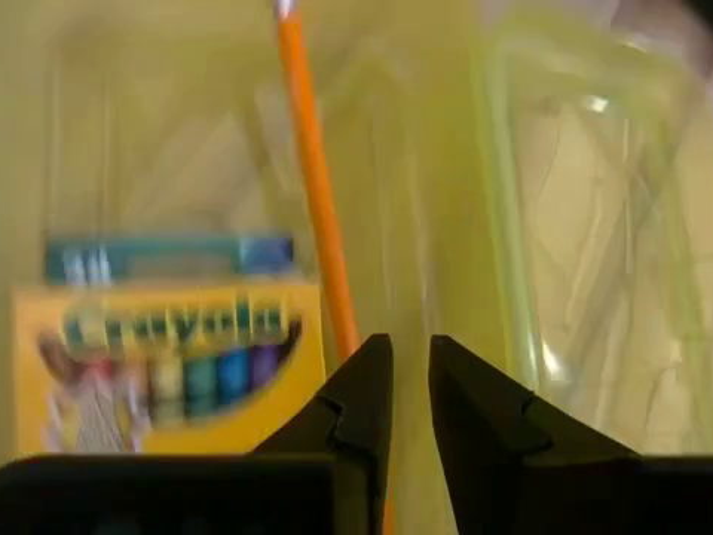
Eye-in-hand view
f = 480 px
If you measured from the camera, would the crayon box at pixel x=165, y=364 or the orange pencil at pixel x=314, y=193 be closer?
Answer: The crayon box.
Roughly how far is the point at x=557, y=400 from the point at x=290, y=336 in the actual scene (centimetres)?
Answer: 11.6 cm.
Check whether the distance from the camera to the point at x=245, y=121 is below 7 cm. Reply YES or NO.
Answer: NO.
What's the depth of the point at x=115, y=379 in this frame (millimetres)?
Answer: 110 mm.
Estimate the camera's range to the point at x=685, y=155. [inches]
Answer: 9.3 in.
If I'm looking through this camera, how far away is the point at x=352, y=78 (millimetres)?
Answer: 175 mm.
